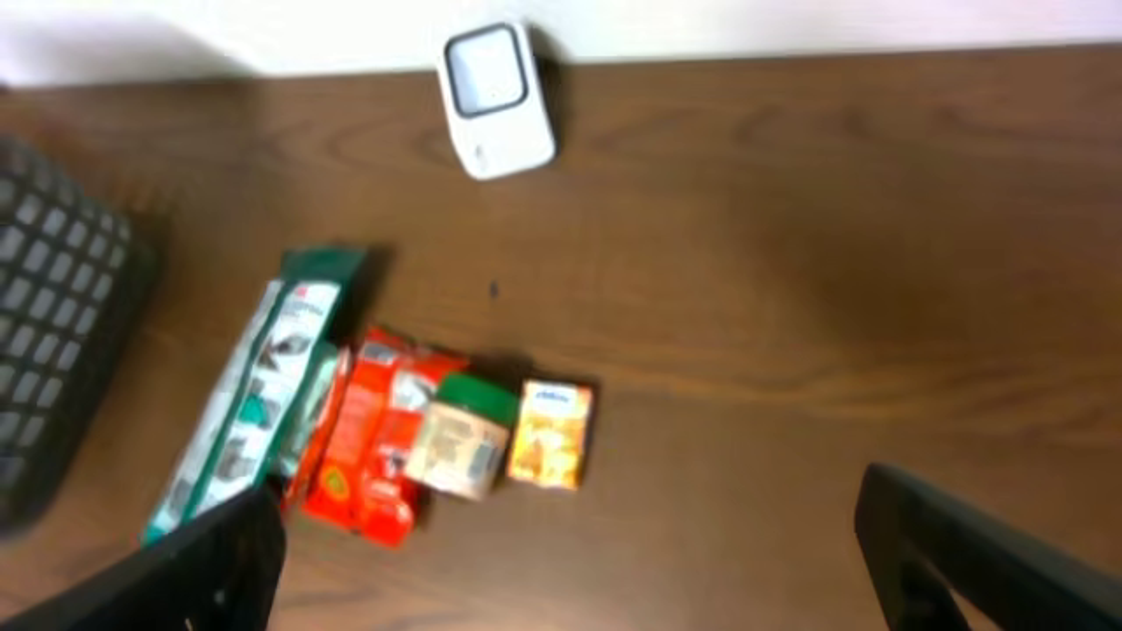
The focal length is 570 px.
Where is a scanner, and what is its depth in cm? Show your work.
Pixel: (495, 100)
Opposite edges: (446, 113), (540, 89)
Size in the image = sqrt((540 - 446)^2 + (113 - 89)^2) = 97 px
True size ≈ 8.7 cm
Distance = focal length * true size / size in the image = 570 * 8.7 / 97 = 51.1 cm
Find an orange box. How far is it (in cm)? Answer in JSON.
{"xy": [551, 435], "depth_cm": 43.1}
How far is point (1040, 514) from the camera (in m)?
0.370
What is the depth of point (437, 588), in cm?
43.7
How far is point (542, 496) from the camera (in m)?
0.444
